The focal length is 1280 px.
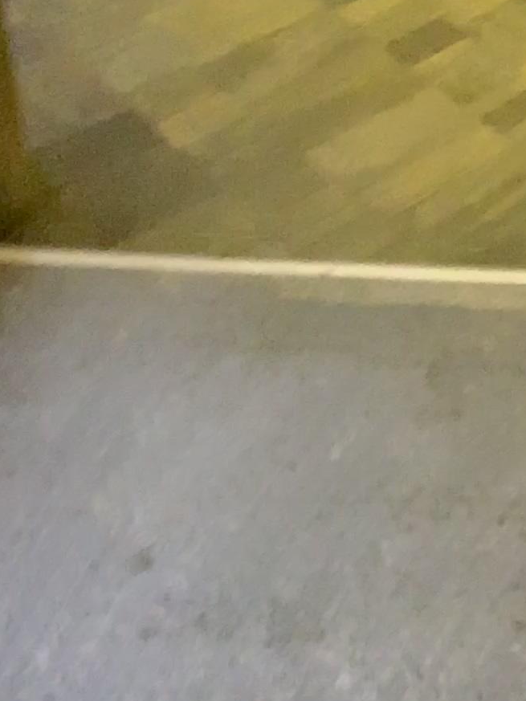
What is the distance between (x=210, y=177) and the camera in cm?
424

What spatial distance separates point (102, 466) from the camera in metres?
2.71

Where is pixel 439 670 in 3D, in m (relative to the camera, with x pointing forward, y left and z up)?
(2.05, -0.29, -0.52)

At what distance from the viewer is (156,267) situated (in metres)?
3.78

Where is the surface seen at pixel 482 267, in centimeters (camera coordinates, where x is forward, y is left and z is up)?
(395, -68, 26)

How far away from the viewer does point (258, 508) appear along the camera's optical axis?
2.53 m

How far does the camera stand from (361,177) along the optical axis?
426cm

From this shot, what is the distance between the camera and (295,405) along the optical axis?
2983 millimetres

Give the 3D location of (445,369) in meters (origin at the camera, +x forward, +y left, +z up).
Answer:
(3.18, -0.46, -0.05)

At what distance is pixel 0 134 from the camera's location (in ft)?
12.0

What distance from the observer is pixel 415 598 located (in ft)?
7.31

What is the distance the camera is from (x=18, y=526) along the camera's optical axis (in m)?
2.47
